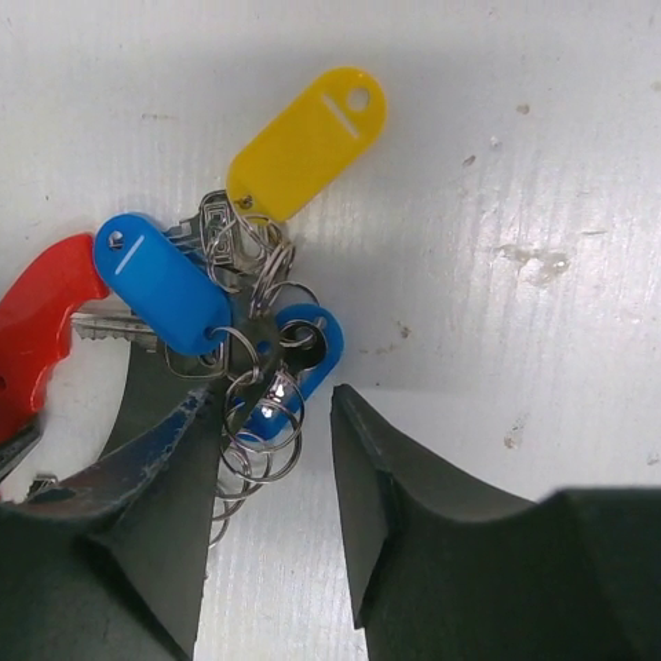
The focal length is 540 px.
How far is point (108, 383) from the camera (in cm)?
17.2
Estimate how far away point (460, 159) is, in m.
0.14
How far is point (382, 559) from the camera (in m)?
0.08
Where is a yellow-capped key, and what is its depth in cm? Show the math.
Position in the image: (329, 124)
Edge pixels: (238, 211), (375, 81)
Size in pixels = sqrt((375 - 238)**2 + (211 - 81)**2) = 189 px
Physical size ~ 4.9 cm
Depth = focal length * physical size / size in pixels = 540 * 4.9 / 189 = 14.0 cm
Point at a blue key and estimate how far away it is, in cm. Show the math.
Position in the image: (176, 299)
Edge pixels: (102, 226), (219, 343)
Size in pixels = sqrt((219 - 102)**2 + (343 - 226)**2) = 165 px
Physical size ~ 4.8 cm
Depth = focal length * physical size / size in pixels = 540 * 4.8 / 165 = 15.7 cm
